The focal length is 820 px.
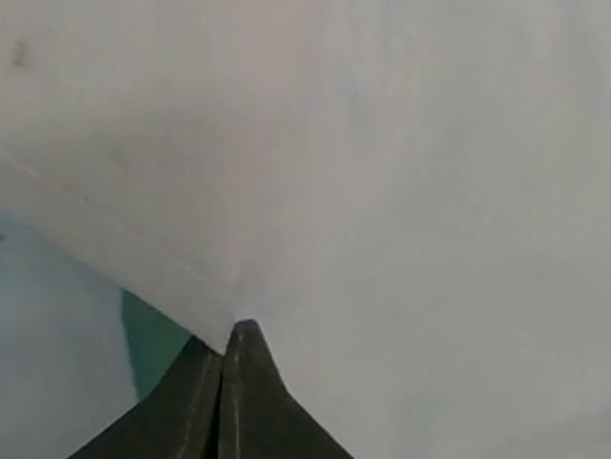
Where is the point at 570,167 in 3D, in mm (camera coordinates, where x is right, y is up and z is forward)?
(81, 19, 255)

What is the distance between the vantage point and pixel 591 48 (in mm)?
252

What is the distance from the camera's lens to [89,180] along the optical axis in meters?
0.233

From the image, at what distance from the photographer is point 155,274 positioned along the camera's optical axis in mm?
239

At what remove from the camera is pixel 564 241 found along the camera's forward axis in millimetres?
257

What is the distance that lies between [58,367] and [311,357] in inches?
2.99

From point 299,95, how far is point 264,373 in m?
0.140

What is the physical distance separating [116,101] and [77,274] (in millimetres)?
52

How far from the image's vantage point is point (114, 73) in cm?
23.2

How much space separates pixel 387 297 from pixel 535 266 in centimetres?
4.7

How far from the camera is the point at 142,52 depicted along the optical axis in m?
0.233

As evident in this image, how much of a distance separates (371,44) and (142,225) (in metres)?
0.086

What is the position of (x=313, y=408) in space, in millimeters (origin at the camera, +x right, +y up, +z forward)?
(2, -55, 252)

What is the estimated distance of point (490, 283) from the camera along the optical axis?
0.837 ft

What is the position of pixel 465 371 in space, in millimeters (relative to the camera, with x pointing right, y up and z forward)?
(50, -44, 257)

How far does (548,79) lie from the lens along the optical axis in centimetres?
25.1

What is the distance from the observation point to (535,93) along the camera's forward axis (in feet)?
0.823

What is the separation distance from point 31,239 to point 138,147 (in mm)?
42
